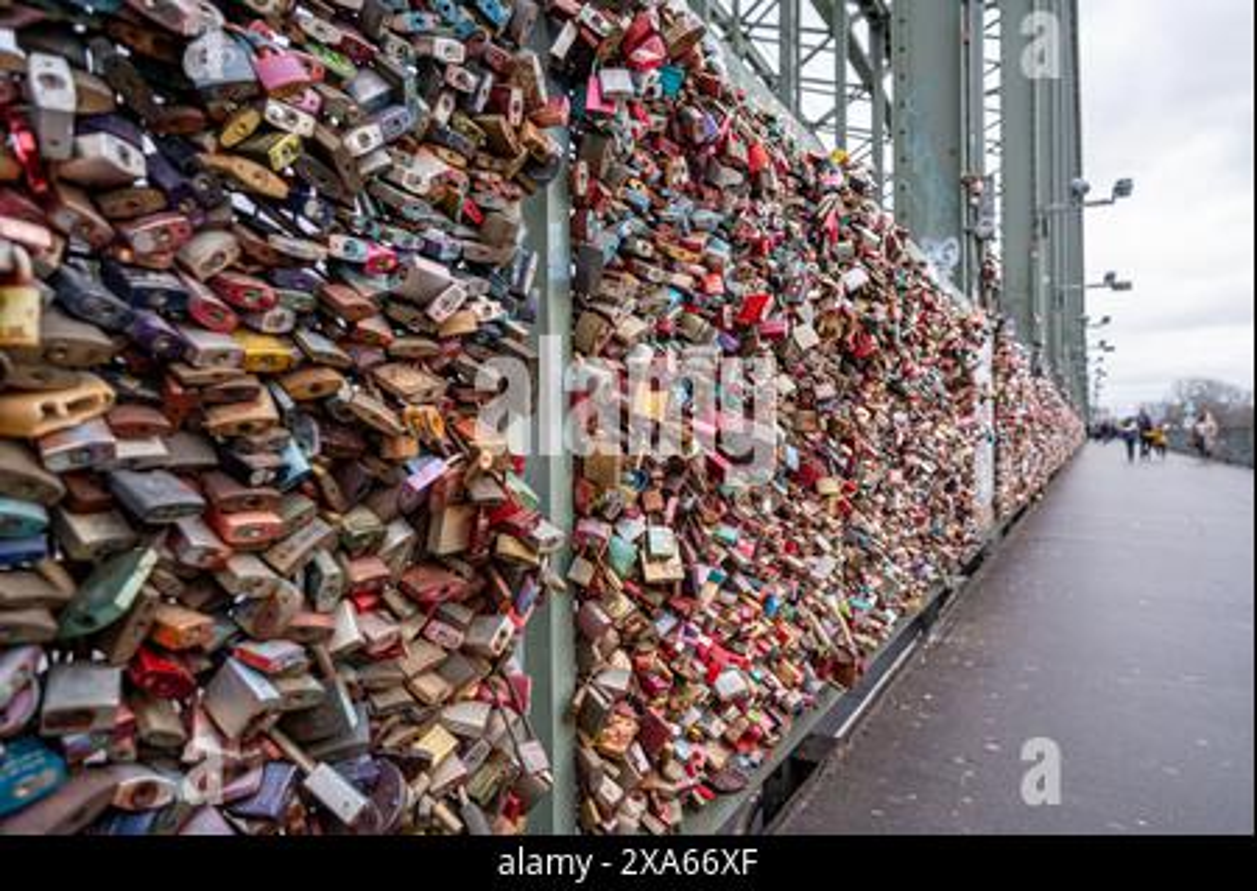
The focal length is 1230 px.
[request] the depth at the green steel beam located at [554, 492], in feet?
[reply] 6.4 feet
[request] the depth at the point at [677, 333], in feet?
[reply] 7.7 feet
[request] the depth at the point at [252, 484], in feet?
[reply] 4.7 feet
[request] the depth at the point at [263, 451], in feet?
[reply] 4.7 feet
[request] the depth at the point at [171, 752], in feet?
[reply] 4.5 feet
